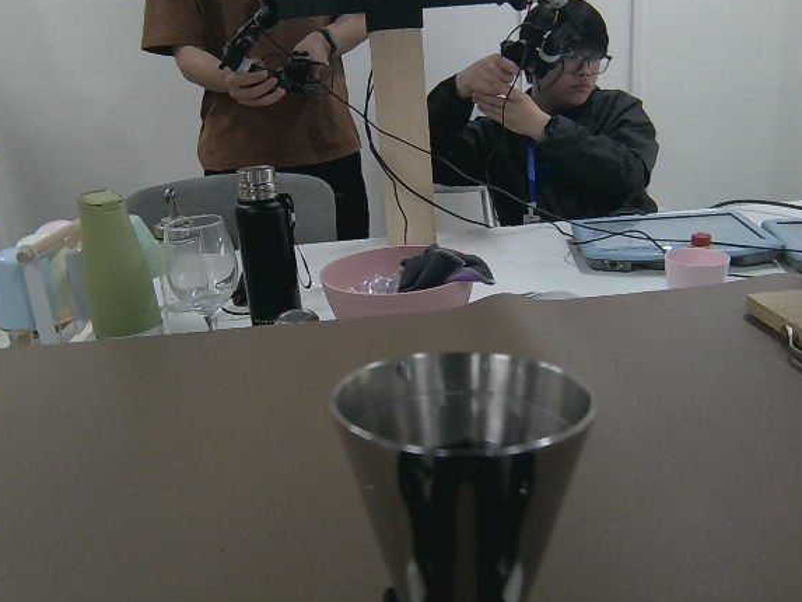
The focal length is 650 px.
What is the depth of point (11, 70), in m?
2.294
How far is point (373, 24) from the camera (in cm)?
112.9
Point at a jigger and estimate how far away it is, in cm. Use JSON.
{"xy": [461, 440], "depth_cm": 14.1}
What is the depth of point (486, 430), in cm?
14.0
